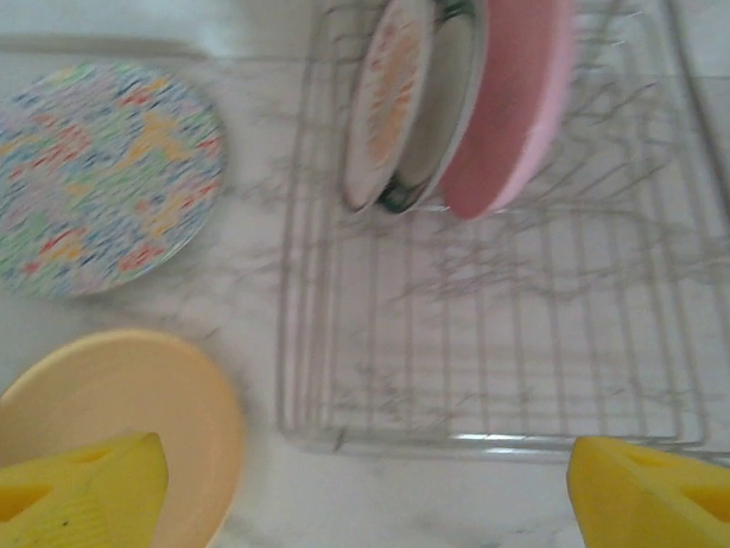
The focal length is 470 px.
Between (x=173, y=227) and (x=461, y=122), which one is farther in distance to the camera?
(x=173, y=227)

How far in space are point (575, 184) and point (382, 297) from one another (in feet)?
0.732

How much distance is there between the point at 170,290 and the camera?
1.372 feet

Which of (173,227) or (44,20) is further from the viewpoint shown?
(44,20)

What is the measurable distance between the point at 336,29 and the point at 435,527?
0.463 metres

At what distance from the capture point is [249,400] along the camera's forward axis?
15.13 inches

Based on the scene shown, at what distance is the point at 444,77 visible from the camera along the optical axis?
1.009 ft

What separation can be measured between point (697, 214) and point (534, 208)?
157 millimetres

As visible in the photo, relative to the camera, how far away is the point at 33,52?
51.4 centimetres

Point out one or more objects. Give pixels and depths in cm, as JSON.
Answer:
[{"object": "orange design", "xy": [388, 97], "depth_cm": 37.9}, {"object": "dish rack", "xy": [483, 435], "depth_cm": 37.5}, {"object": "orange plate", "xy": [114, 406], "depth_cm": 36.6}, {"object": "speckled plate", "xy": [91, 174], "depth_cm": 44.2}, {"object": "pink plate", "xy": [514, 97], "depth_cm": 28.4}, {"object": "dark-rimmed plate", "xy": [445, 109], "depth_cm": 30.6}]

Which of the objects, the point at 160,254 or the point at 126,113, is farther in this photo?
the point at 126,113

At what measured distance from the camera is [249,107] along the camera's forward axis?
1.608 ft

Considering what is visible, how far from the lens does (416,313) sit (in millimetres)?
412

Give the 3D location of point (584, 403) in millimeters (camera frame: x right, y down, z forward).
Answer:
(182, 108, 384)

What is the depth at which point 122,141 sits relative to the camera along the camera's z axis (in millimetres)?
456

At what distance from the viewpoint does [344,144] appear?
18.36 inches

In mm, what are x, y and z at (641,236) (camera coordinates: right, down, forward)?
(261, -35, 439)
